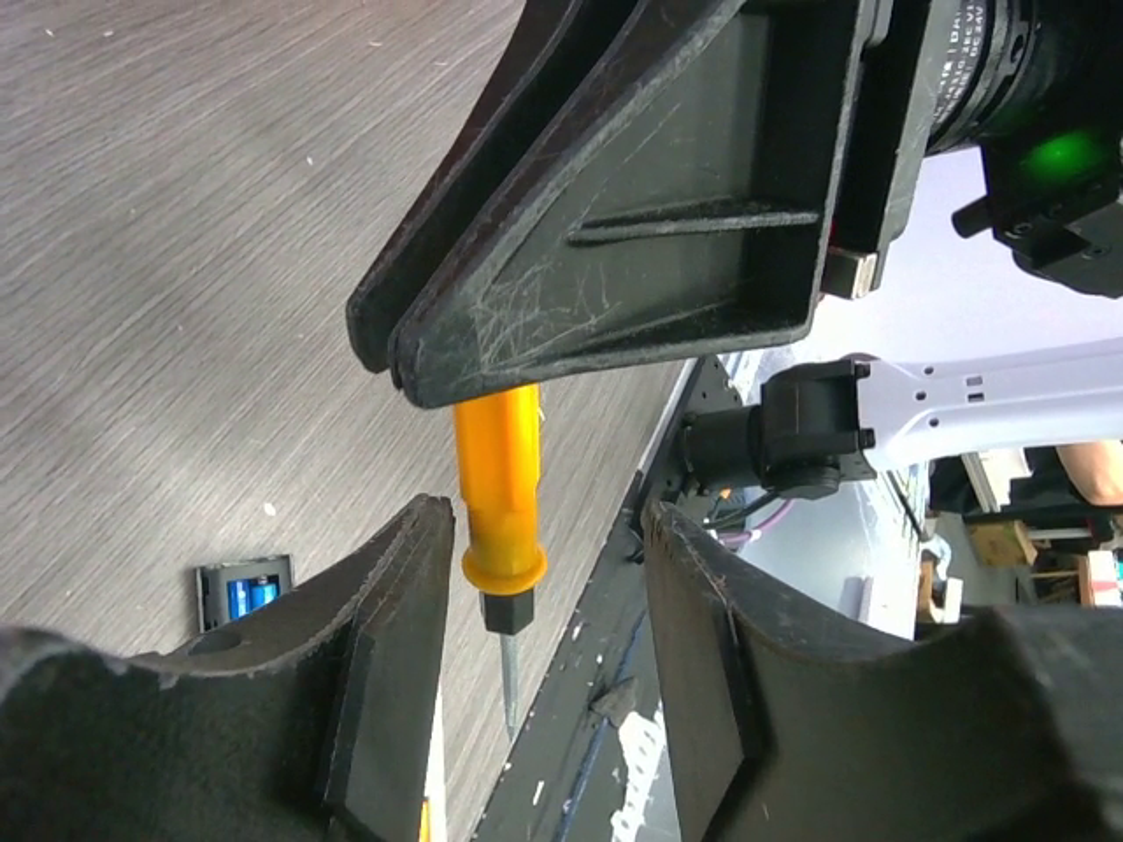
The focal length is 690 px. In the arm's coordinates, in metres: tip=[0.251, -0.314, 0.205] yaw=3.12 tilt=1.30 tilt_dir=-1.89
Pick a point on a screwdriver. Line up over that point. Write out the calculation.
Screwdriver: pixel (497, 425)
Spot straight below the gripper: (208, 563)
Gap right in the picture ≈ -0.022 m, ignoring height (the point only appears right of the landing spot because of the viewpoint)
Gap up in the picture ≈ 0.013 m
Picture right, in the arm's axes = (cos(yaw), sin(yaw)) = (cos(3.12), sin(3.12)) = (-1.000, 0.022)
Picture up, in the arm's axes = (-sin(yaw), cos(yaw)) = (-0.022, -1.000)
Move = gap right × picture right + gap up × picture up = -0.022 × (-1.000, 0.022) + 0.013 × (-0.022, -1.000) = (0.022, -0.013) m
Target = tip + move = (0.251, -0.314) + (0.022, -0.013) = (0.273, -0.327) m
Distance to move = √(0.022² + (-0.013)²) = 0.026 m
Lined up already (within 0.02 m)? 0.026 ≥ 0.02, so no
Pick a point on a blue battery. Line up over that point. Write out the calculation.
Blue battery: pixel (239, 588)
Spot straight below the gripper: (208, 563)
Gap right in the picture ≈ 0.012 m
Gap up in the picture ≈ -0.009 m
Picture right, in the arm's axes = (cos(yaw), sin(yaw)) = (cos(3.12), sin(3.12)) = (-1.000, 0.022)
Picture up, in the arm's axes = (-sin(yaw), cos(yaw)) = (-0.022, -1.000)
Move = gap right × picture right + gap up × picture up = 0.012 × (-1.000, 0.022) + (-0.009) × (-0.022, -1.000) = (-0.012, 0.009) m
Target = tip + move = (0.251, -0.314) + (-0.012, 0.009) = (0.239, -0.305) m
Distance to move = √((-0.012)² + 0.009²) = 0.015 m
Lined up already (within 0.02 m)? 0.015 < 0.02, so yes
